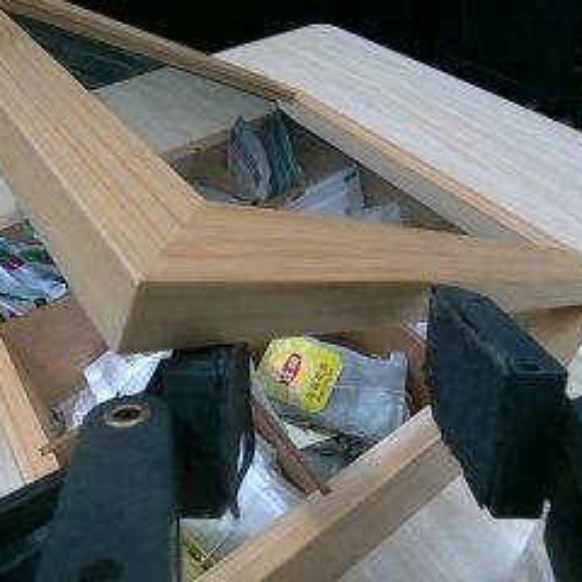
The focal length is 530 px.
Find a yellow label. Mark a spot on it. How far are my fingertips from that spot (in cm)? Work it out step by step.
Where the fingertips would meet: pixel (334, 321), depth ≈ 11.2 cm
Yellow label: pixel (299, 369), depth ≈ 22.0 cm
Forward = object depth - fingertip depth = 22.0 - 11.2 = 10.8 cm
Right of the fingertips ≈ -0.6 cm
Down from the fingertips ≈ 2.7 cm
Straight-line distance = √(forward² + right² + down²) = √(10.8² + (-0.6)² + 2.7²) = 11.1 cm
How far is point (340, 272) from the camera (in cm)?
9.2
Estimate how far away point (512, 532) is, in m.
0.233
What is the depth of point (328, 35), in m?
0.636
